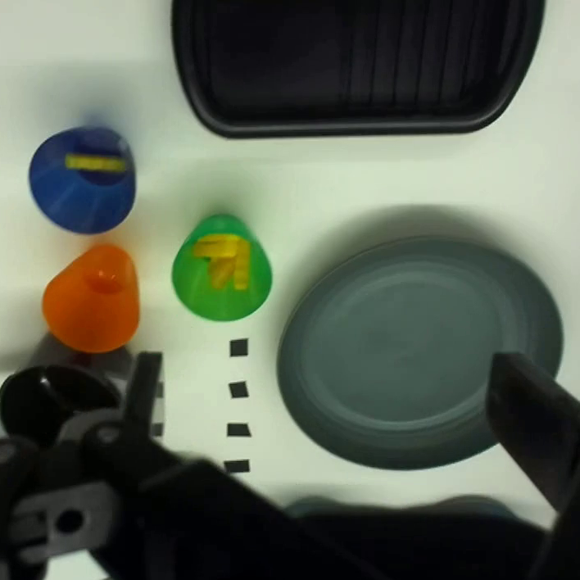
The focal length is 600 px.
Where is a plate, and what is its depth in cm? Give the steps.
Position in the image: (408, 360)
Opposite edges: (328, 450), (500, 254)
Size in pixels = √((500 − 328)² + (450 − 254)²) = 261 px
Real size ≈ 24.2 cm
Depth = focal length × real size / size in pixels = 600 × 24.2 / 261 = 55.6 cm
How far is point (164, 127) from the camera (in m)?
0.481
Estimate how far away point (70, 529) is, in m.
0.115
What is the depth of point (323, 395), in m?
0.594
